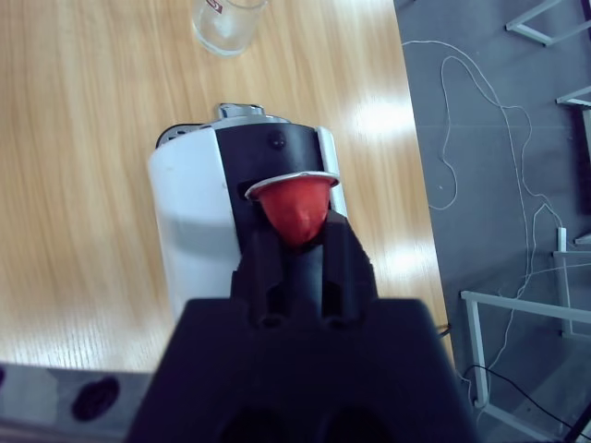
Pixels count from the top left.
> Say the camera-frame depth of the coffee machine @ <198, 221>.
From where the picture was taken, the coffee machine @ <198, 221> is about 0.114 m away.
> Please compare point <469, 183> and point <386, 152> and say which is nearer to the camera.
In this photo, of point <469, 183> and point <386, 152>, the one closer to the camera is point <386, 152>.
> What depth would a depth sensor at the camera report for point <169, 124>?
Measured from the camera, point <169, 124> is 0.298 m away.
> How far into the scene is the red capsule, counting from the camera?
The camera's distance to the red capsule comes out to 0.109 m.
